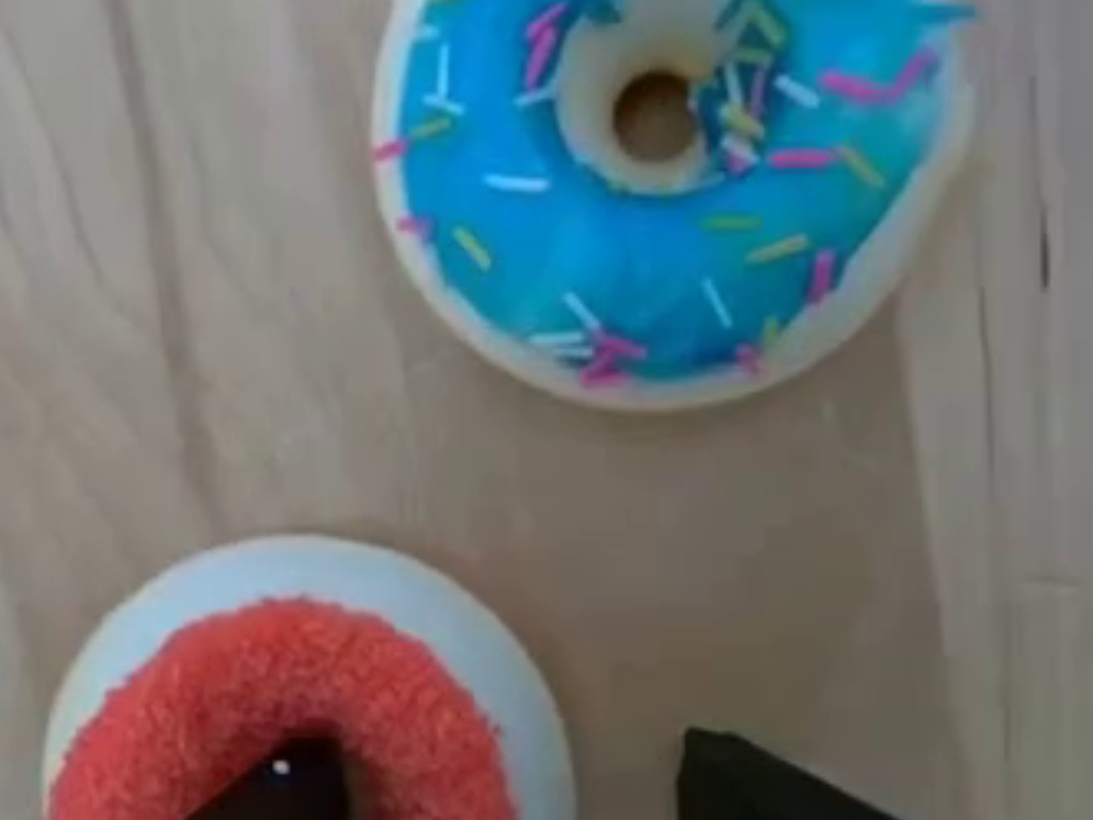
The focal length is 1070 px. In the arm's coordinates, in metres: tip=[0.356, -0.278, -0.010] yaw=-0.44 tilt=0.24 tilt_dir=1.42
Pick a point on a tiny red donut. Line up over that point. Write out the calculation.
Tiny red donut: at (413, 762)
Spot straight below the gripper: (501, 759)
Offset right in the image ≈ -0.008 m
Offset up in the image ≈ 0.002 m
Image right, in the arm's axes = (cos(yaw), sin(yaw)) = (cos(-0.44), sin(-0.44)) = (0.905, -0.426)
Image up, in the arm's axes = (-sin(yaw), cos(yaw)) = (0.426, 0.905)
Move = offset right * image right + offset up * image up = -0.008 * (0.905, -0.426) + 0.002 * (0.426, 0.905) = (-0.006, 0.005) m
New position = tip + move = (0.356, -0.278) + (-0.006, 0.005) = (0.350, -0.273) m
Distance to move = sqrt((-0.006)^2 + 0.005^2) = 0.008 m
Lined up to begin with (within 0.02 m)? 0.008 < 0.02, so yes
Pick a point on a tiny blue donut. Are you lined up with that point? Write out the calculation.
Tiny blue donut: at (660, 149)
Spot straight below the gripper: (501, 759)
Offset right in the image ≈ 0.015 m
Offset up in the image ≈ 0.058 m
Image right, in the arm's axes = (cos(yaw), sin(yaw)) = (cos(-0.44), sin(-0.44)) = (0.905, -0.426)
Image up, in the arm's axes = (-sin(yaw), cos(yaw)) = (0.426, 0.905)
Move = offset right * image right + offset up * image up = 0.015 * (0.905, -0.426) + 0.058 * (0.426, 0.905) = (0.038, 0.046) m
New position = tip + move = (0.356, -0.278) + (0.038, 0.046) = (0.394, -0.232) m
Distance to move = sqrt(0.038^2 + 0.046^2) = 0.060 m
Lined up (within 0.02 m)? 0.060 >= 0.02, so no
